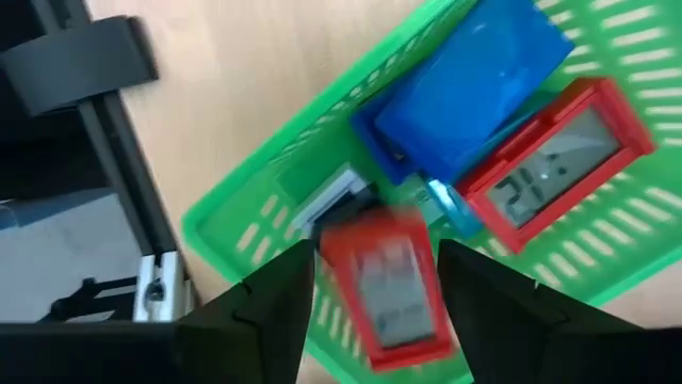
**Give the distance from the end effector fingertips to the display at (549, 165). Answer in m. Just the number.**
0.075

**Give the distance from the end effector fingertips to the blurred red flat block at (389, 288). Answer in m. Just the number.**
0.012

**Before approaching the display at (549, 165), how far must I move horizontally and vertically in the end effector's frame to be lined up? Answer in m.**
0.066 to the right and 0.021 up

